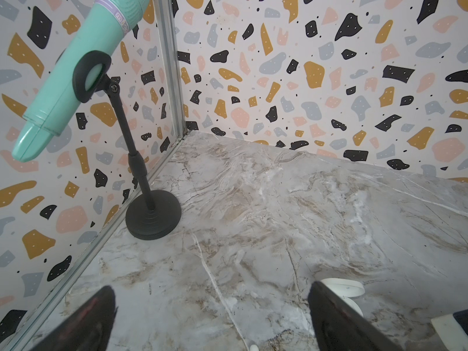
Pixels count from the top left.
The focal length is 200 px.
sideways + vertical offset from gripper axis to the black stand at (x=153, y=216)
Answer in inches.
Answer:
You'd move 4.6 inches to the left and 5.8 inches down.
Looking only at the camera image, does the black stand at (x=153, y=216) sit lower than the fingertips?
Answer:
No.
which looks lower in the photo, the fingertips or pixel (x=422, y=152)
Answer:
The fingertips are lower in the photo.
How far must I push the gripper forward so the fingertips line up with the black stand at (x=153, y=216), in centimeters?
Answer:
I'd say 26.1 centimeters.
